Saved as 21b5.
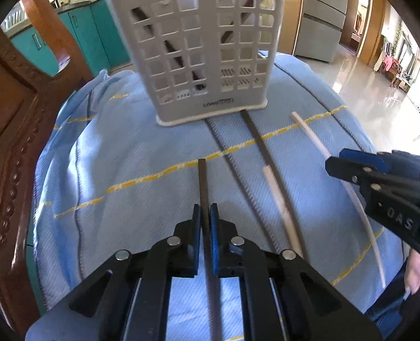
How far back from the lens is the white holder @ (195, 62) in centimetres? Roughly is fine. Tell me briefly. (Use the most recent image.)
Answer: Somewhere near 12 cm.
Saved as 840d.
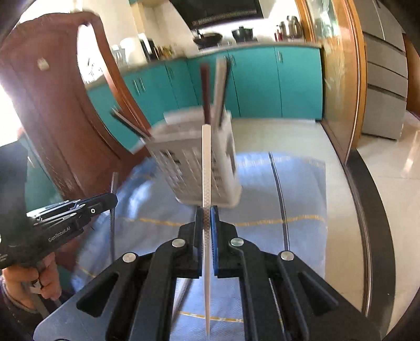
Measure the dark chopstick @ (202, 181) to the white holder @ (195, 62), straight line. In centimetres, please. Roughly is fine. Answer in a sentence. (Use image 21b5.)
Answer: My estimate is 10 cm.
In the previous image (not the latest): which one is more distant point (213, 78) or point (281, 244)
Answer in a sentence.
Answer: Point (213, 78), it's more distant.
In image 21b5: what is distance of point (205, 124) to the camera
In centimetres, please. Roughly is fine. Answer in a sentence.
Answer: I'd say 17 cm.
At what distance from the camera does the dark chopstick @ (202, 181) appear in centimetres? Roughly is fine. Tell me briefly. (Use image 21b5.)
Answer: 14 cm, roughly.
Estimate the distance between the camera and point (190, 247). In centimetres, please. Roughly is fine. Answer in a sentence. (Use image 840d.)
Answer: Point (190, 247) sits about 8 cm away.
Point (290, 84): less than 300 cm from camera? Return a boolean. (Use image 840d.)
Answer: true
